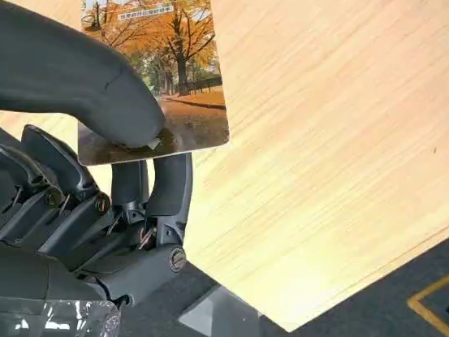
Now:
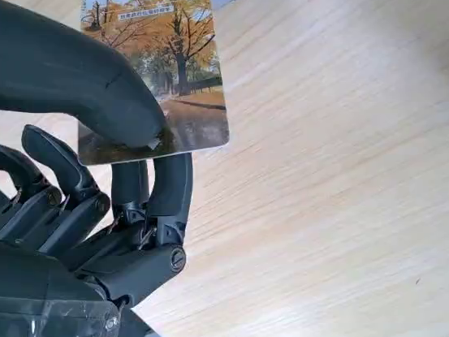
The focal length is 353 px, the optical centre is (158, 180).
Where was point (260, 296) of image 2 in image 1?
[287, 199]
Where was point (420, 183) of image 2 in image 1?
[418, 37]
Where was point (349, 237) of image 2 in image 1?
[360, 113]
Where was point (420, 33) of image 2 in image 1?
out of view
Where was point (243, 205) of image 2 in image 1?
[253, 99]
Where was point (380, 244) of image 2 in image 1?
[391, 113]
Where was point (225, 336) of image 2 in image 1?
[261, 253]
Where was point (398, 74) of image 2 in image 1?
out of view
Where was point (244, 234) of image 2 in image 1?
[259, 132]
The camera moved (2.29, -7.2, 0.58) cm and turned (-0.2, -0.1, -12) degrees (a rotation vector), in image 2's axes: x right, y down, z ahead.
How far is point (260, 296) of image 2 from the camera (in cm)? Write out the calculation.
In image 1: (287, 199)
Lens distortion: small
With the camera's turn undone = (287, 199) rotated by (0.2, 0.1, 12) degrees = (281, 224)
Disparity in y = 224 − 296 = -72 px
Pixels from centre = 224 − 180 = 44 px
Depth = (focal length × move down − pixels from centre × move ahead) ÷ disparity = (353 × (-7.2) − 44 × 0.58) ÷ (-72) = (-2541.6 − 25.52) ÷ (-72) = -2567.12 ÷ (-72) = 35.7 cm
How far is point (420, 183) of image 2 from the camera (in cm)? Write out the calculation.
In image 1: (418, 37)
Lens distortion: too large to triangulate
Depth by eye ≈ 27.0 cm
